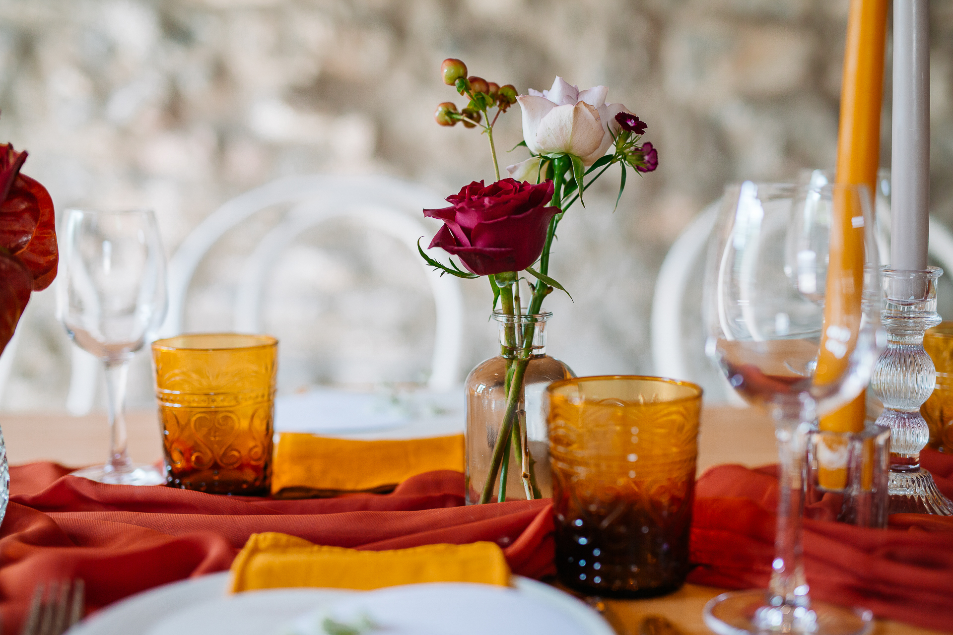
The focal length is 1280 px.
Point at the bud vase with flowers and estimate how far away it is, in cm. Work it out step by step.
Pixel: (522, 257)
Endpoints: (488, 501), (557, 78)
Size in pixels = sqrt((557 - 488)^2 + (501 - 78)^2) = 429 px
Physical size: about 23.2 cm
Distance = focal length * physical size / size in pixels = 1280 * 23.2 / 429 = 69.2 cm
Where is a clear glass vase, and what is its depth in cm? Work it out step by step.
Pixel: (521, 418)
Endpoints: (499, 500), (525, 315)
Size in pixels = sqrt((525 - 499)^2 + (500 - 315)^2) = 187 px
Physical size: about 10.3 cm
Distance = focal length * physical size / size in pixels = 1280 * 10.3 / 187 = 70.5 cm
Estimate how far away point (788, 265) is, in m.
0.570
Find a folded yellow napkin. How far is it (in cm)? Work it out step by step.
Pixel: (360, 565)
Endpoints: (233, 564), (507, 565)
Size in pixels = sqrt((507 - 233)^2 + (565 - 564)^2) = 274 px
Physical size: about 12.8 cm
Distance = focal length * physical size / size in pixels = 1280 * 12.8 / 274 = 59.8 cm
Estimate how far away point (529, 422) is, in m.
0.691
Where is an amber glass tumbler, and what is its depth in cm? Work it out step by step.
Pixel: (623, 482)
Endpoints: (621, 597), (623, 376)
Size in pixels = sqrt((623 - 621)^2 + (597 - 376)^2) = 221 px
Physical size: about 10.6 cm
Distance = focal length * physical size / size in pixels = 1280 * 10.6 / 221 = 61.4 cm
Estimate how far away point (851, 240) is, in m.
0.561
